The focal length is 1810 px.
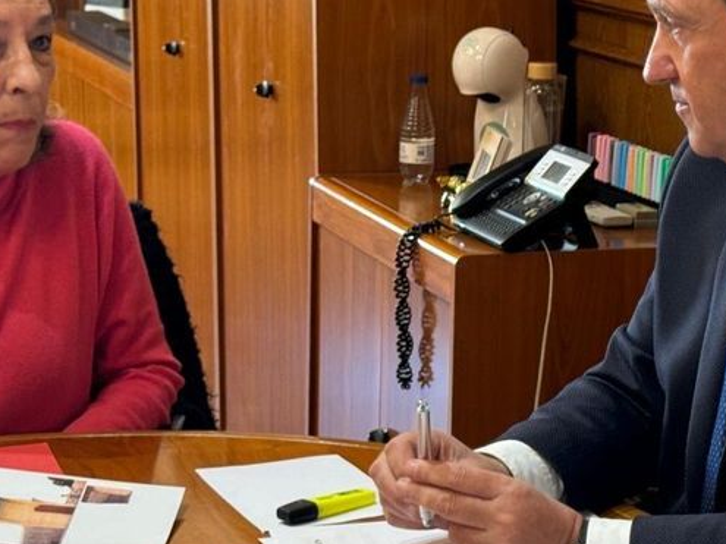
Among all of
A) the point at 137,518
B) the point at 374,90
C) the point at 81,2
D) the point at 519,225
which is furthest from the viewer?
the point at 81,2

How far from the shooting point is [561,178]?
281 cm

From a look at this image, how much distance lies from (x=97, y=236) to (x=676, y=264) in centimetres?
79

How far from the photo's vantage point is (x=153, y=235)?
2.53 metres

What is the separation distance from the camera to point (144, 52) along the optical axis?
14.2 feet

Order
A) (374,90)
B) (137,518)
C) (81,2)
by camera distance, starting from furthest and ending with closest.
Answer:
(81,2), (374,90), (137,518)

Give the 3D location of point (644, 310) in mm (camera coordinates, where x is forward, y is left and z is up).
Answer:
(2082, -325, -44)

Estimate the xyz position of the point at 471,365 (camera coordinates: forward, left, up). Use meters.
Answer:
(2.85, -0.17, -0.15)

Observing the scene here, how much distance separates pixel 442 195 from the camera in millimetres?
3145

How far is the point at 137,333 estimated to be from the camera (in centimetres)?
241

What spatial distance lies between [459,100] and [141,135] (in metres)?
1.29

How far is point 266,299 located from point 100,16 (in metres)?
1.87

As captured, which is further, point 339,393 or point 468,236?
point 339,393

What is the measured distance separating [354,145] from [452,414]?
2.22 feet

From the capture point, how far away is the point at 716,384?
1.88 meters

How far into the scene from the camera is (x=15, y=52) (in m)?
2.32

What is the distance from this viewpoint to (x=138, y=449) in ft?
6.88

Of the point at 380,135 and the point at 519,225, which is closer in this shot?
the point at 519,225

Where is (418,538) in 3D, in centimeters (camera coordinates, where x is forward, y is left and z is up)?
(176, -5, -26)

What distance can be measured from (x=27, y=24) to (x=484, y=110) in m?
1.13

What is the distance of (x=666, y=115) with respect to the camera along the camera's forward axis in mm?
3155

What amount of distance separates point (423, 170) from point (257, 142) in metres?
0.52

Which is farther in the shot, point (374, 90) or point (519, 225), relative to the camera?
point (374, 90)
